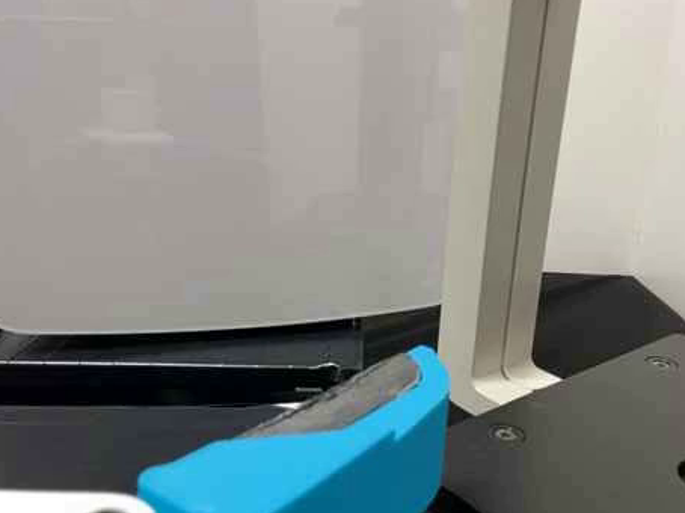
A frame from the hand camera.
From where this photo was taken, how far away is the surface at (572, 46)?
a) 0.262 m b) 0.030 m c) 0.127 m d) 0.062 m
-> a) 0.262 m
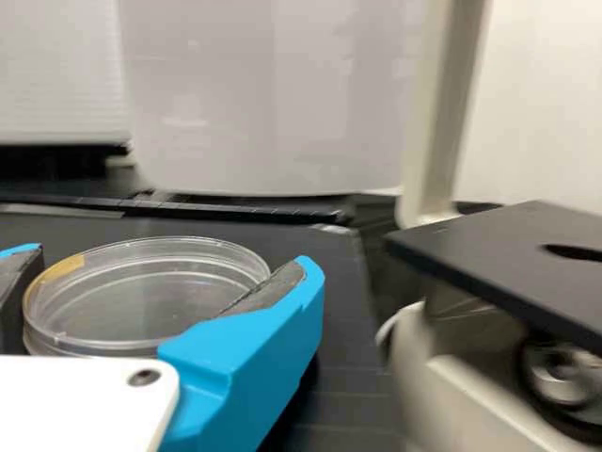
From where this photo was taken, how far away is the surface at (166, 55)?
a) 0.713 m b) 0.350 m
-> b) 0.350 m
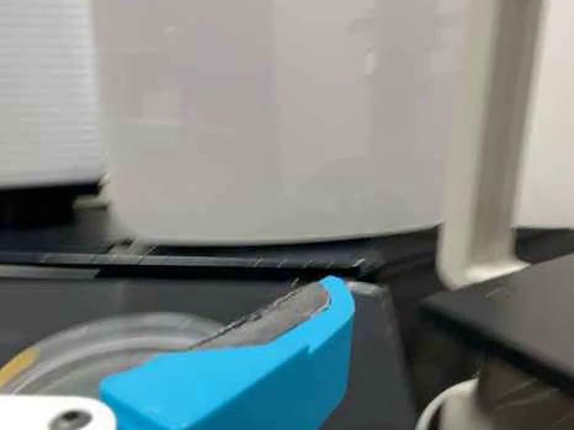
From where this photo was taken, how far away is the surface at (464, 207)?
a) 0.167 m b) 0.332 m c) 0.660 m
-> b) 0.332 m
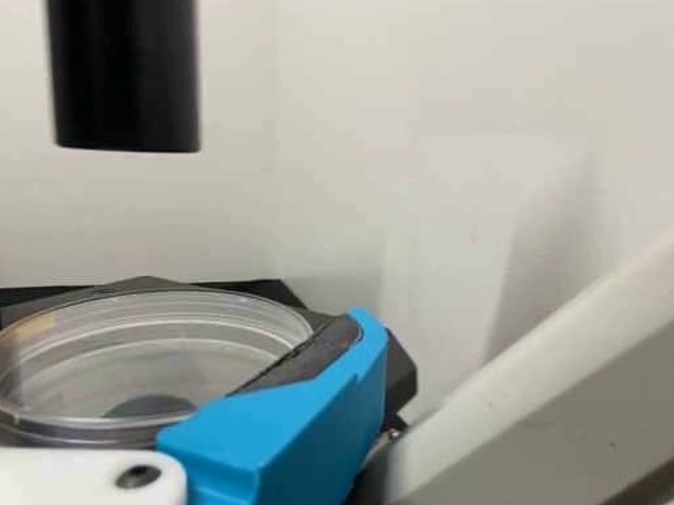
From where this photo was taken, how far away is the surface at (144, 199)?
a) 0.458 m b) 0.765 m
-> b) 0.765 m
